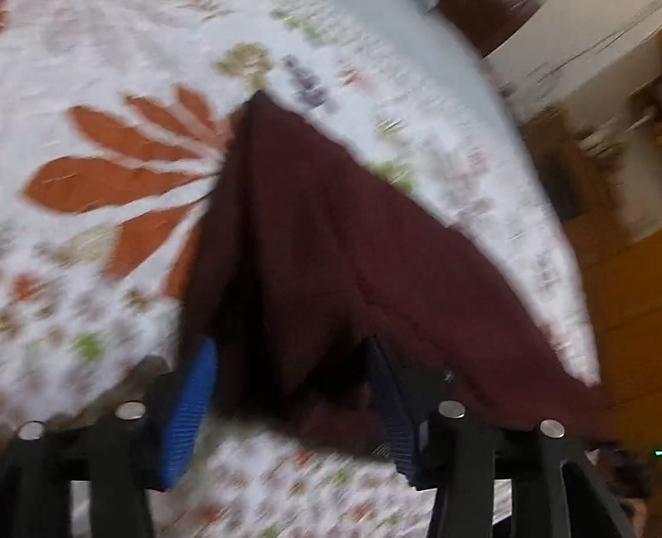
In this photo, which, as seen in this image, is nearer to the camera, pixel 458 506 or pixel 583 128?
pixel 458 506

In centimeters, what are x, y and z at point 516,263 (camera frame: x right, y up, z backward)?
(29.4, 0.6, -50.9)

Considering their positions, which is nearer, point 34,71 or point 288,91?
point 34,71

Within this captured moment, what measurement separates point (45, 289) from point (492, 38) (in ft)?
7.169

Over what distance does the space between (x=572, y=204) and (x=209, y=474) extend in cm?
221.6

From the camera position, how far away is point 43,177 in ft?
0.366

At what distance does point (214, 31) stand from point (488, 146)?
0.645m

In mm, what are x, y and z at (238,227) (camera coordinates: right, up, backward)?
(-46, 20, -170)

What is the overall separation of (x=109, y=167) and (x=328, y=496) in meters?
0.208

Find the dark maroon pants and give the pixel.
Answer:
(318, 250)

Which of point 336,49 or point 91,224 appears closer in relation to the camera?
point 91,224

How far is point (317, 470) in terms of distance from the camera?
172mm

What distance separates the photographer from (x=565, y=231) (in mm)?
1714

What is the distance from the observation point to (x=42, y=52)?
120mm

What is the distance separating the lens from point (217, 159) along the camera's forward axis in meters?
0.192

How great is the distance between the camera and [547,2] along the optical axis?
133.3cm

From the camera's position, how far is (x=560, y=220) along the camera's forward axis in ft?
5.794

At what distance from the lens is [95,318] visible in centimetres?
11.6
